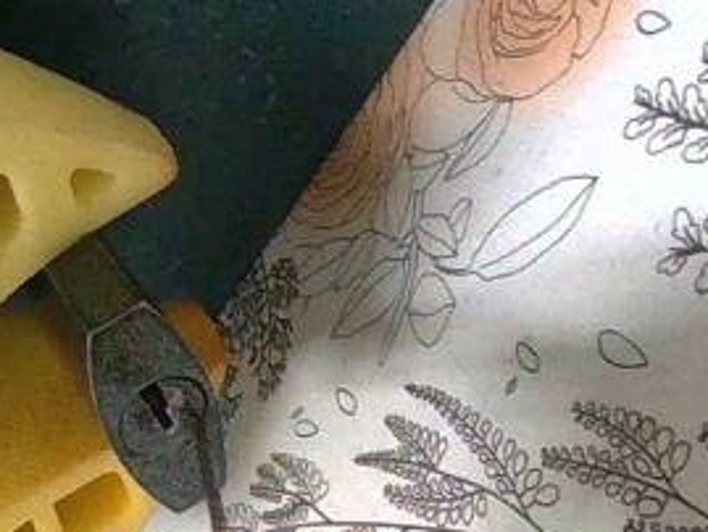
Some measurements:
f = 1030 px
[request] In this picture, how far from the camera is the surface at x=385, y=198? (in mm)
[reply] Approximately 152 mm.
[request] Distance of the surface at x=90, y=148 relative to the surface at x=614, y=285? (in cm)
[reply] About 6.0 cm apart.
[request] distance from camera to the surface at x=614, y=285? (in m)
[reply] I'd say 0.116 m.
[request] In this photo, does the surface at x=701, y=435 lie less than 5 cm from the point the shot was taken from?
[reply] No
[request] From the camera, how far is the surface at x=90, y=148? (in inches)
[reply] Roughly 4.4 in from the viewpoint.
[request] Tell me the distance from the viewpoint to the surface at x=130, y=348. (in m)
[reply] Roughly 0.106 m from the viewpoint.
